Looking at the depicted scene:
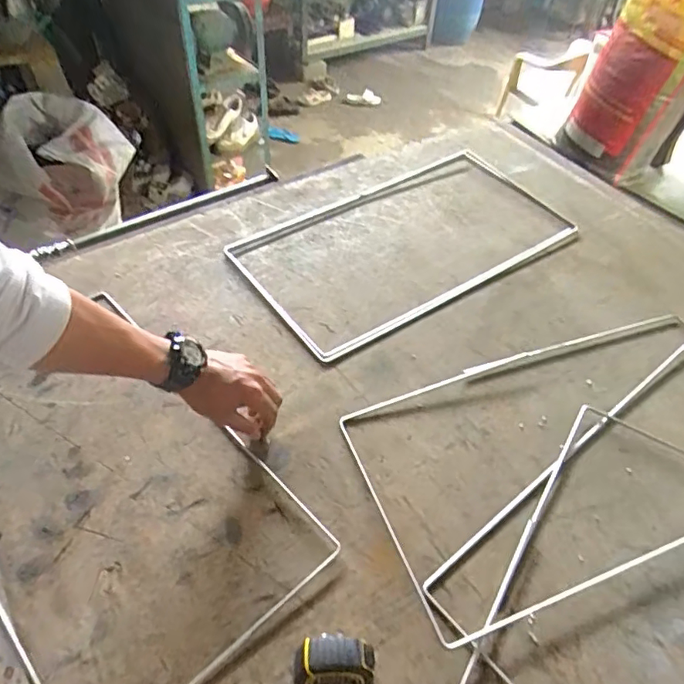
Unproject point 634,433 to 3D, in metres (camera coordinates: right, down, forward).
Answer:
(0.384, 0.120, 0.693)

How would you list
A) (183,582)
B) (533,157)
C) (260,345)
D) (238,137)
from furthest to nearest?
(238,137)
(533,157)
(260,345)
(183,582)

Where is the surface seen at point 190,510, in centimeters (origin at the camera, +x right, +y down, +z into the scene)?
(-17.2, 19.3, 61.2)

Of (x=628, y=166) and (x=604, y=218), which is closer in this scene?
(x=604, y=218)

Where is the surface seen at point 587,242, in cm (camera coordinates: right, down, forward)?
(44.7, -17.9, 99.2)

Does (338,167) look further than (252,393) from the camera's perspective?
Yes

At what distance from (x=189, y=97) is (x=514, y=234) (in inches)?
67.10

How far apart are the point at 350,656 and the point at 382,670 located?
73 millimetres

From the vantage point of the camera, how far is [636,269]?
3.229 ft

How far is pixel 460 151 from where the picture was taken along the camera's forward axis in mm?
1131

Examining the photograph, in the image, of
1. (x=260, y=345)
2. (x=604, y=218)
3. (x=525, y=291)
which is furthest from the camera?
(x=604, y=218)

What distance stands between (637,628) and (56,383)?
2.448 ft

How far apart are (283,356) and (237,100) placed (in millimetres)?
2048

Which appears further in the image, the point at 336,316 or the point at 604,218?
the point at 604,218

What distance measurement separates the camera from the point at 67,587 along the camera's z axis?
558 mm

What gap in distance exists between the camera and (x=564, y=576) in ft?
1.846

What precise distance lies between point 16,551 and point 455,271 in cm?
71.6

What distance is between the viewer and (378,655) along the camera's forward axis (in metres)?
0.509

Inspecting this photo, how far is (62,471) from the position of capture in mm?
648

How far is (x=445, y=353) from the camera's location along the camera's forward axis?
2.573ft

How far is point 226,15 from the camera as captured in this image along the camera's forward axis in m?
2.175

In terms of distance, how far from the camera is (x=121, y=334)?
1.797 feet

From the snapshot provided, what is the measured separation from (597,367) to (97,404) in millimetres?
693
